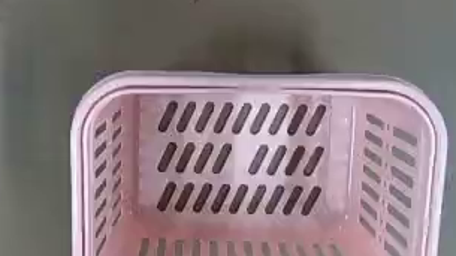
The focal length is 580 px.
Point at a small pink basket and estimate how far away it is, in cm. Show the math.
Pixel: (100, 186)
Edge pixels: (71, 198), (441, 209)
Span in the image = √((441 − 71)² + (209 − 198)²) = 370 px
Real span ≈ 27.7 cm
Distance = focal length × real span / span in the image = 580 × 27.7 / 370 = 43.4 cm
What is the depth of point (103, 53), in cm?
57.2
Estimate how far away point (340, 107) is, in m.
0.568
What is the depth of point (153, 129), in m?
0.581
